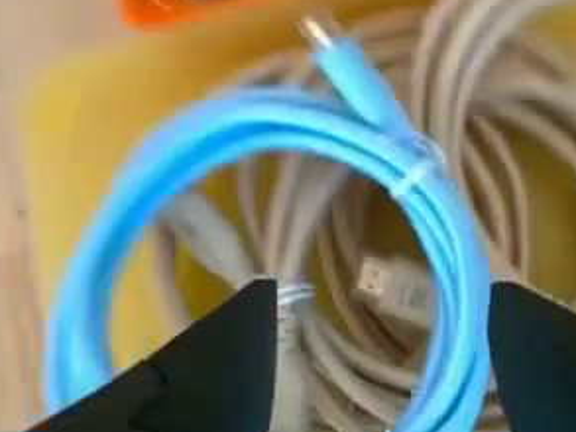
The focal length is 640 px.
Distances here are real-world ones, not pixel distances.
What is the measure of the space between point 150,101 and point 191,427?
18.5 cm

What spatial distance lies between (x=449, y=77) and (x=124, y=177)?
9.8 centimetres

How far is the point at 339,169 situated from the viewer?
0.647 feet

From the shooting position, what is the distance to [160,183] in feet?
0.62

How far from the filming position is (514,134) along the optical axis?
0.698 ft

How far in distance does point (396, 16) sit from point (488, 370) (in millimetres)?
113

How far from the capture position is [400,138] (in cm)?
16.3

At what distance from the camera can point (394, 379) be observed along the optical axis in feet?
0.61

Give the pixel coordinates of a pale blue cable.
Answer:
(87, 330)

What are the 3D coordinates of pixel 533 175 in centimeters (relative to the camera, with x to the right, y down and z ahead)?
(8.4, -1.4, 21.3)

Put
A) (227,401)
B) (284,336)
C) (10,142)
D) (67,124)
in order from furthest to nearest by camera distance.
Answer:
(10,142), (67,124), (284,336), (227,401)

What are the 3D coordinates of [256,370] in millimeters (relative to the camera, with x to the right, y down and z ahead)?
(-4, 20, 86)

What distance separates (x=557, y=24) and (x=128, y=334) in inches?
7.40

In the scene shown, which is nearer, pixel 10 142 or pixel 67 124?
pixel 67 124

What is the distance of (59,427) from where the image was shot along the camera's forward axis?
0.206 feet

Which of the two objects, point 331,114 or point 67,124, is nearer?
point 331,114

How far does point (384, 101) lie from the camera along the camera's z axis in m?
0.17

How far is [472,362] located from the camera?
0.16 metres
